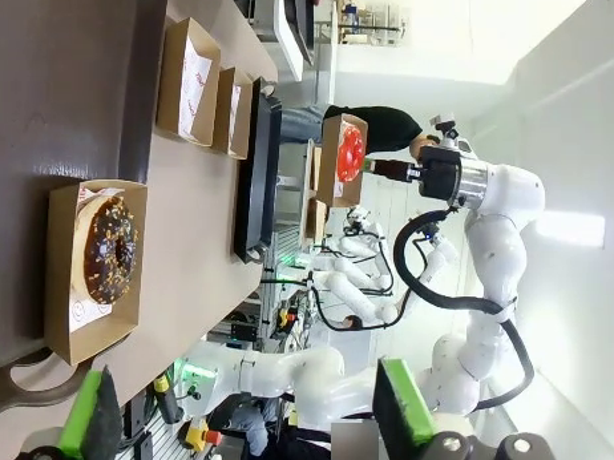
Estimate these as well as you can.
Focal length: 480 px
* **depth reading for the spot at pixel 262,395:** 1128 millimetres
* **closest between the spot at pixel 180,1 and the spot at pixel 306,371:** the spot at pixel 180,1
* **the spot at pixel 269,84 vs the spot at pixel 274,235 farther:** the spot at pixel 274,235
